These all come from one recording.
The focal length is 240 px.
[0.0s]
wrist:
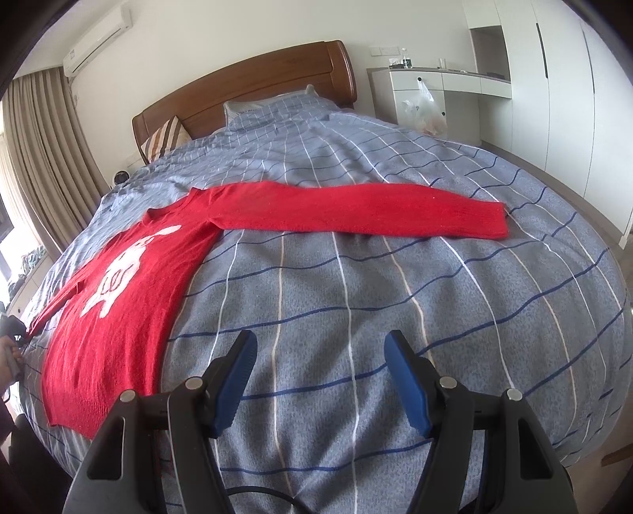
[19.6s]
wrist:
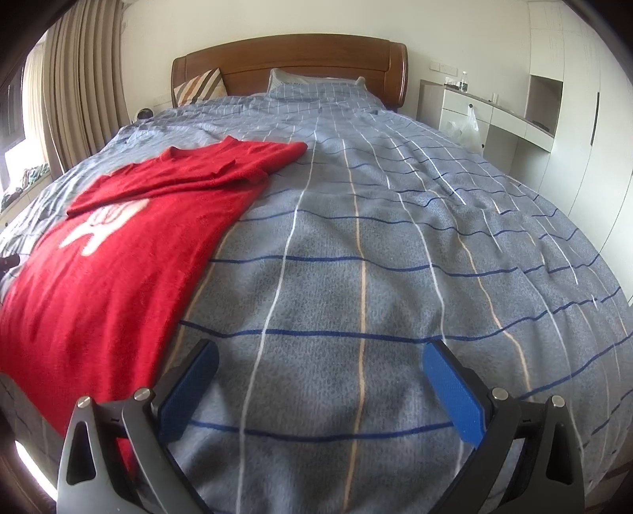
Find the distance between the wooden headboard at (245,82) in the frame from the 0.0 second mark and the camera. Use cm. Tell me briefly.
Depth: 131.4 cm.
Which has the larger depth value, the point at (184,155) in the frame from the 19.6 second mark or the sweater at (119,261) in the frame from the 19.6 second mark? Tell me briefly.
That's the point at (184,155) in the frame from the 19.6 second mark.
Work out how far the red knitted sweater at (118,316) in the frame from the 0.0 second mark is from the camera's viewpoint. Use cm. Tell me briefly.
Around 19.6 cm.
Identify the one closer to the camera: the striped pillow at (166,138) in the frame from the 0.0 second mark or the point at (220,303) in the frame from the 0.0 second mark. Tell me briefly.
The point at (220,303) in the frame from the 0.0 second mark is nearer the lens.
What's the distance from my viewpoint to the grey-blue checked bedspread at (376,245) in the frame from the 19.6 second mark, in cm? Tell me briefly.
Depth: 16.7 cm.
